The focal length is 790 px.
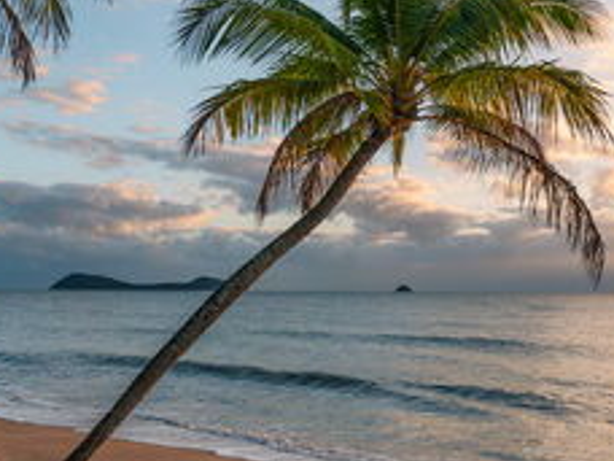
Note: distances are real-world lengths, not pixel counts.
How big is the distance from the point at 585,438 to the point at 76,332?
41663mm

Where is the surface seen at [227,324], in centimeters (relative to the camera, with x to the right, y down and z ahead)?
(-535, 694, 5823)

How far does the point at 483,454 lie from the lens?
1547 centimetres

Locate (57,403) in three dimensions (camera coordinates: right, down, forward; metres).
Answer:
(-6.64, 4.78, 22.61)

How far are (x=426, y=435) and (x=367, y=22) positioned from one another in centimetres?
1174

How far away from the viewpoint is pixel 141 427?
18.3 meters

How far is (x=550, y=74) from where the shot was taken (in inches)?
300

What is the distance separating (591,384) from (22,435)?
58.9ft

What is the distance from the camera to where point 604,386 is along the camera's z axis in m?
25.1

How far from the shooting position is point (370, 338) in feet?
148

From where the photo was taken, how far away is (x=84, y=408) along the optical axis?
21527 millimetres

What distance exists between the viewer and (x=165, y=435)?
1738 centimetres

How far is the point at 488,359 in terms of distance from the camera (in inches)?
1315

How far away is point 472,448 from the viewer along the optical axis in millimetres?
15992

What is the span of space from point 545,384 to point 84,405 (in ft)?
47.2

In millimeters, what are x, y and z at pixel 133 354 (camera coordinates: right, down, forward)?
(-7805, 5867, 38092)
